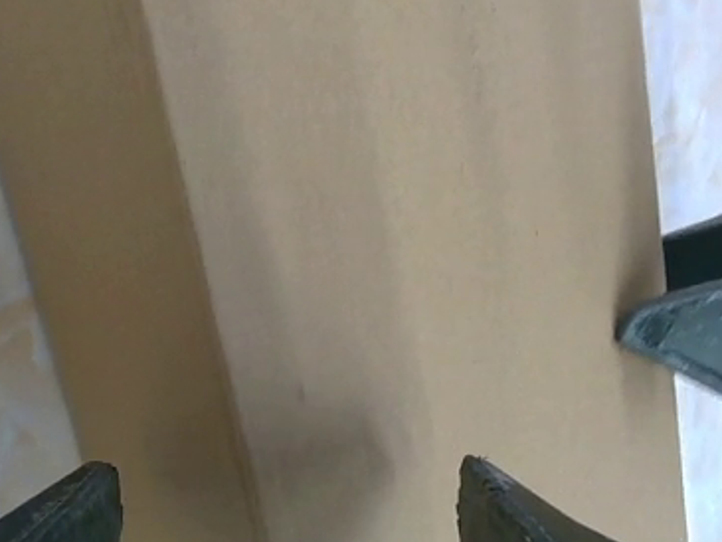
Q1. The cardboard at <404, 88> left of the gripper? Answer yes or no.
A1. no

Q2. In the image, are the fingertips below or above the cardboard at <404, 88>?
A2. below

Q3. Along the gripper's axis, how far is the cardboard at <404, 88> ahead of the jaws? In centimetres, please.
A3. 6.2

